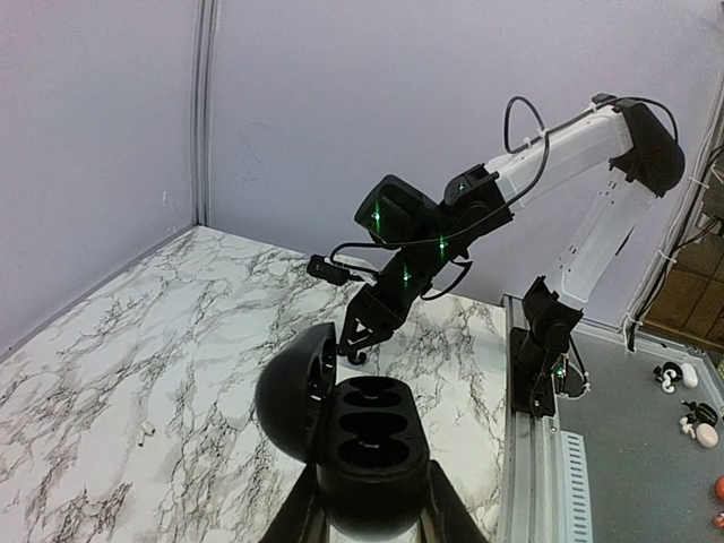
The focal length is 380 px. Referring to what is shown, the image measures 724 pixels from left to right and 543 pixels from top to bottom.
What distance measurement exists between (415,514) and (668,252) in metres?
0.777

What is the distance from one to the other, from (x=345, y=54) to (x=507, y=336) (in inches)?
23.30

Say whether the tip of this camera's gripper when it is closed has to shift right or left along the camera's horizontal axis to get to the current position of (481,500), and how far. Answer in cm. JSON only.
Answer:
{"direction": "right", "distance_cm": 12.4}

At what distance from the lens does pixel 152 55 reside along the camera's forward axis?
563 millimetres

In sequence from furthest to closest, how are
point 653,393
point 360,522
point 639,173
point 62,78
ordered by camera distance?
point 653,393 > point 62,78 > point 639,173 > point 360,522

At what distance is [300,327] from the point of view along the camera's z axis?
0.583m

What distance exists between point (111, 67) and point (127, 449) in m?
0.601

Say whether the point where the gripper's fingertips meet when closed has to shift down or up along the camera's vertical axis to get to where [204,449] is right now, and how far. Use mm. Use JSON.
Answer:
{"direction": "down", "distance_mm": 139}

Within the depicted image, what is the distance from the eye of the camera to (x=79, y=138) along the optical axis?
0.481 metres

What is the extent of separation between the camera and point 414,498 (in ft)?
0.236

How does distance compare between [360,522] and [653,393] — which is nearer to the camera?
[360,522]

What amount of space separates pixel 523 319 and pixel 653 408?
307 mm

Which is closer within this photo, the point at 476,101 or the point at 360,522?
the point at 360,522

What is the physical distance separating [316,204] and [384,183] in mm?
397

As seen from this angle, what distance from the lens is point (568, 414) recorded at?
492 mm

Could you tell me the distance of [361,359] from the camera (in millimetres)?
536

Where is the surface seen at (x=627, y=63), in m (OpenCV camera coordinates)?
(0.444, -0.370, 0.480)

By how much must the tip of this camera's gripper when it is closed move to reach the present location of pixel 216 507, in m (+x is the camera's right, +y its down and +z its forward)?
(-0.155, 0.178, 0.226)

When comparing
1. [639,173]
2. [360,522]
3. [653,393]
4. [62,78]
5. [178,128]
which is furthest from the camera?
[178,128]

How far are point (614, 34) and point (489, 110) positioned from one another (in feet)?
0.910

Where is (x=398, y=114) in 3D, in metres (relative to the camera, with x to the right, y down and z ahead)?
(0.055, -0.302, 0.657)

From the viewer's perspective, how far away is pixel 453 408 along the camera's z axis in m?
0.481

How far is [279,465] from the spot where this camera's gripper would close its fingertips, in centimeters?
33.6

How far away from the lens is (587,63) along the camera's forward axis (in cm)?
50.7

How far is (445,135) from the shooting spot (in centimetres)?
65.0

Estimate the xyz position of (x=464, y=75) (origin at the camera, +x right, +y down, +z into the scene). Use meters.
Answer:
(0.167, -0.356, 0.589)
